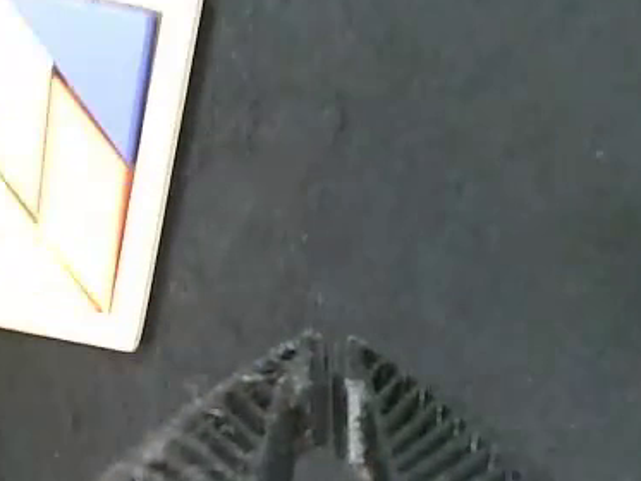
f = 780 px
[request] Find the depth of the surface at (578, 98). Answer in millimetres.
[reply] The depth is 253 millimetres.
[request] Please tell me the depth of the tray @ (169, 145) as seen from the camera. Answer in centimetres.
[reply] I'd estimate 25.4 centimetres.
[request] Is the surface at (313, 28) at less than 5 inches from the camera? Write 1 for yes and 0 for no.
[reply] 0
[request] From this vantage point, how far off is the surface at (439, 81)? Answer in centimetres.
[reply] The surface at (439, 81) sits about 25.3 centimetres away.
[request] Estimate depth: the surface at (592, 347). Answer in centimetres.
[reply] 25.9 centimetres.
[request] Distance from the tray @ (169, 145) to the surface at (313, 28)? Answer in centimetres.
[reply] That's roughly 6.0 centimetres.
